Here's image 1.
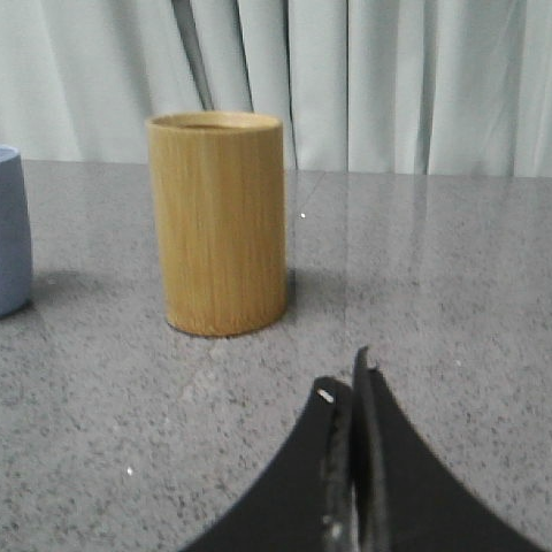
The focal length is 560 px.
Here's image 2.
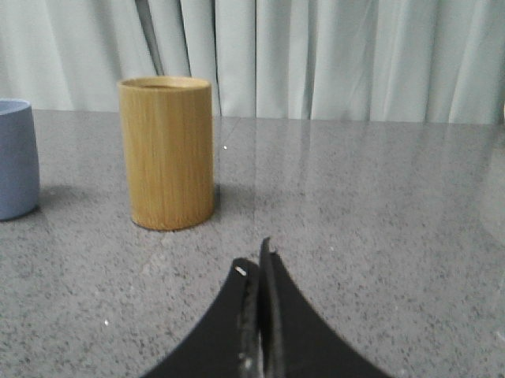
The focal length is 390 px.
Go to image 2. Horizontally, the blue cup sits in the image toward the left.
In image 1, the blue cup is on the left.
